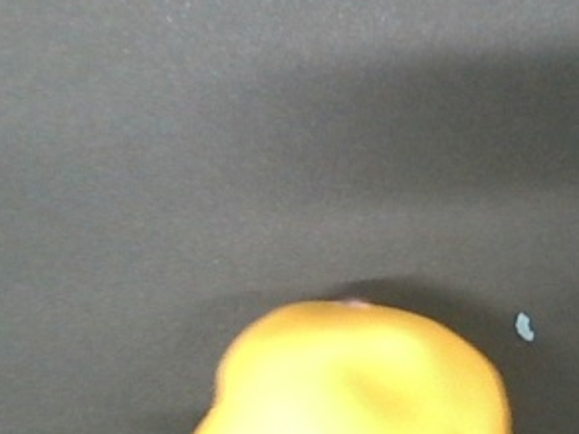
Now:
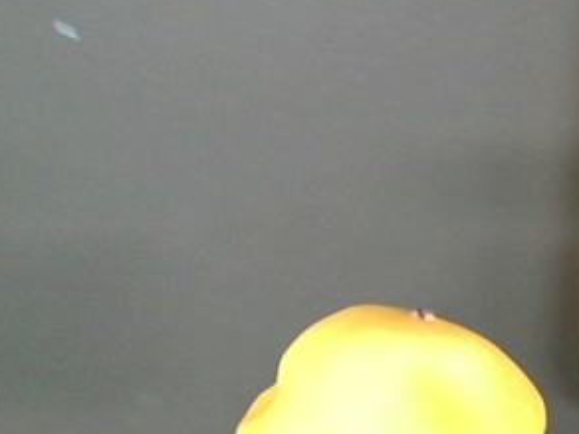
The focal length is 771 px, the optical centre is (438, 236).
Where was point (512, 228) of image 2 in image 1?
out of view
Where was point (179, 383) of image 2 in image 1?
out of view
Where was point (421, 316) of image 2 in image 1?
moved
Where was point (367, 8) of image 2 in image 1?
out of view
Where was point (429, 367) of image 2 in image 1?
moved
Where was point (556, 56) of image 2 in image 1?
out of view
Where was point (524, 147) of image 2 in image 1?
out of view
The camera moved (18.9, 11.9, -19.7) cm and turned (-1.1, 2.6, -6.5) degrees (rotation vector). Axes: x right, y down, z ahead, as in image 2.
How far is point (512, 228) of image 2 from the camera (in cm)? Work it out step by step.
Same point in image 1: out of view, so can't triangulate
Estimated depth: about 39.6 cm
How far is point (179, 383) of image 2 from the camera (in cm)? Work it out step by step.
Same point in image 1: out of view, so can't triangulate
Estimated depth: about 42.3 cm
